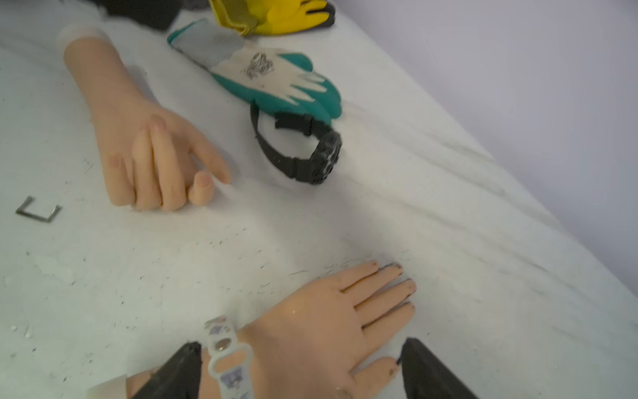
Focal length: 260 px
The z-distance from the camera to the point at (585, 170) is 0.41 meters.
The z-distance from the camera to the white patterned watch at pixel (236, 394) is 0.13 meters.
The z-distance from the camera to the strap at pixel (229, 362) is 0.12 meters.
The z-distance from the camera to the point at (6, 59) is 0.24 meters.
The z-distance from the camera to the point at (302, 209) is 0.28 meters.
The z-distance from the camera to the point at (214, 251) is 0.23 meters.
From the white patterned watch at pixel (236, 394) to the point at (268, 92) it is 0.29 meters.
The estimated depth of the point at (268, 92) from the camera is 0.32 meters.
